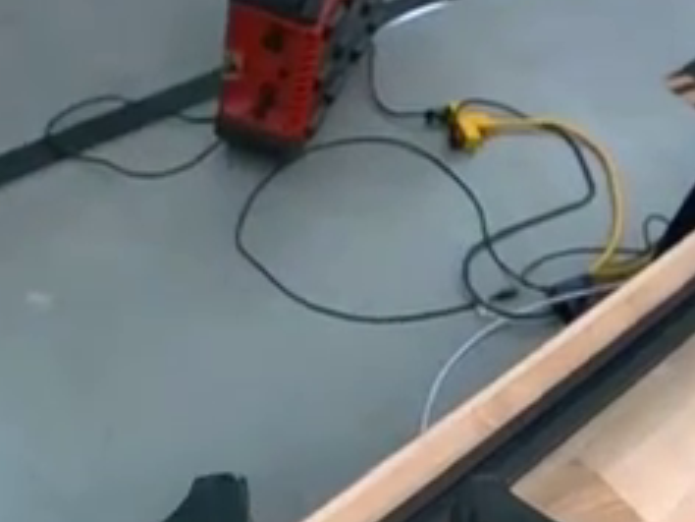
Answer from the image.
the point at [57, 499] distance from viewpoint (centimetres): 126
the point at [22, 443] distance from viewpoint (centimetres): 131
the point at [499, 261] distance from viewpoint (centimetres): 171
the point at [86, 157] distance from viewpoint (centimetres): 170
